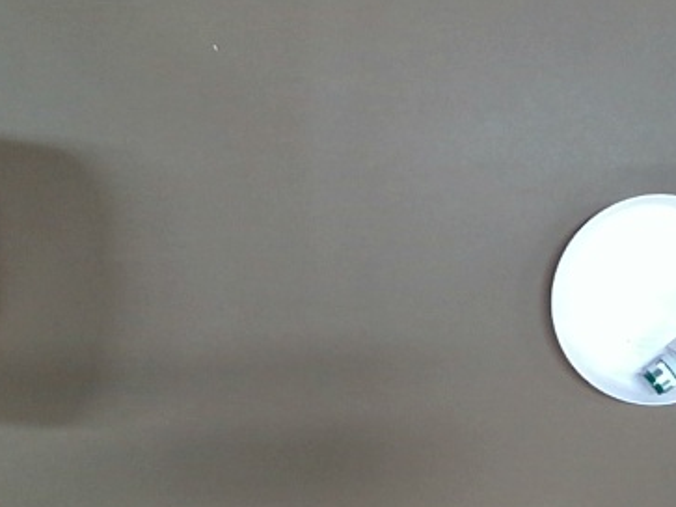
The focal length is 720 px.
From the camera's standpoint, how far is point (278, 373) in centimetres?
65.9

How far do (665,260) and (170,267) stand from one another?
1.446ft

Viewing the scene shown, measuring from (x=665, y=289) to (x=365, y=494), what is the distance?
32.8 centimetres

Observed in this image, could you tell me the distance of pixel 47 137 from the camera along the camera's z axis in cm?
67.9

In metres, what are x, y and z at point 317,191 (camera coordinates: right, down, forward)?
(-0.016, -0.055, 0.650)

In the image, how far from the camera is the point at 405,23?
635 mm

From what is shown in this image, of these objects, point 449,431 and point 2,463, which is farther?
point 2,463

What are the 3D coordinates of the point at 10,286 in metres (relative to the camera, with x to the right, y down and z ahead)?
(-0.293, 0.031, 0.688)

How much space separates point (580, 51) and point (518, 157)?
10.6 cm

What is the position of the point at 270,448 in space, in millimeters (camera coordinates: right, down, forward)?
(-60, 178, 663)

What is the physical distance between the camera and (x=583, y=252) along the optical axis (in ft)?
2.010

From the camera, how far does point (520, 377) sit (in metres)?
0.631

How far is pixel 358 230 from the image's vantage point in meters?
0.646

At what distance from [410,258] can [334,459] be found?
197 millimetres

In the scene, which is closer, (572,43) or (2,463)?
(572,43)

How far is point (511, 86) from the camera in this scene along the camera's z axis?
624 mm

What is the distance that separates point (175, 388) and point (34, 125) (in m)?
0.264

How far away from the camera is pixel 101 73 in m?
0.671

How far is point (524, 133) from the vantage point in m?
0.624

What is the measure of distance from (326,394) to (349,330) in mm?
62
